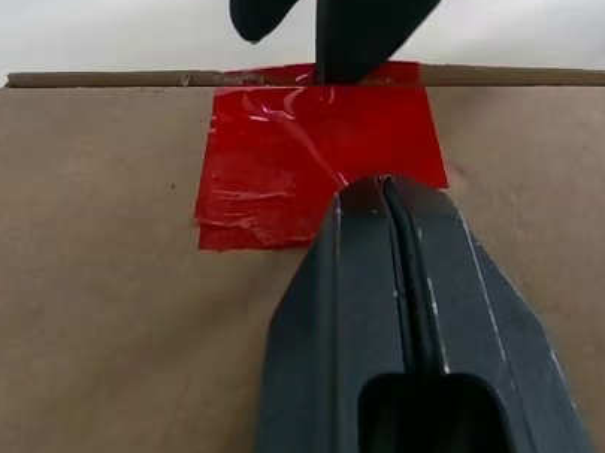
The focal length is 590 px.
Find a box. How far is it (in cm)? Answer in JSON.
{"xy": [63, 356], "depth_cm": 8.8}
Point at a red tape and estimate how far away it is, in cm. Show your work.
Pixel: (286, 144)
Edges: (202, 175), (436, 142)
Apparent span = √((436 - 202)² + (175 - 142)²) = 236 px
Physical span ≈ 4.5 cm
Distance = focal length × physical span / apparent span = 590 × 4.5 / 236 = 11.2 cm
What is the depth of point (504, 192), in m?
0.108
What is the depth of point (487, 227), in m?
0.103
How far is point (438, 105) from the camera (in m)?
0.119
